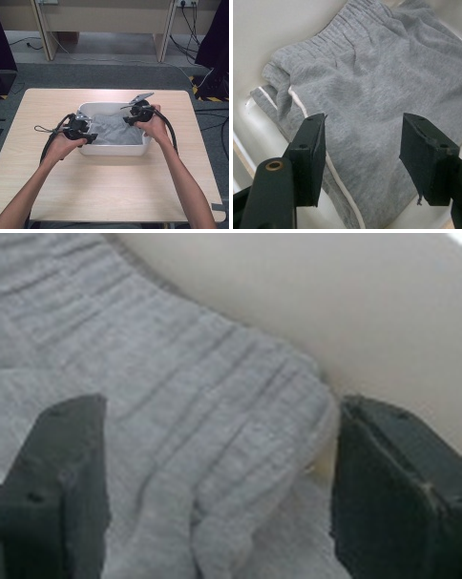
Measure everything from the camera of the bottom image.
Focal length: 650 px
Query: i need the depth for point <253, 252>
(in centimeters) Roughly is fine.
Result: 18 cm
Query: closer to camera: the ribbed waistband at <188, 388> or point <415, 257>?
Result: point <415, 257>
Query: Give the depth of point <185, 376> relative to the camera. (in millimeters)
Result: 168 mm
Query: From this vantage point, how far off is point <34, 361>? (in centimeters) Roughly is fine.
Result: 17 cm
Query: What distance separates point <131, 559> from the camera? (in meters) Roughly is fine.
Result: 0.15 m
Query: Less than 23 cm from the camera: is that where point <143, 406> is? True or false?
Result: true
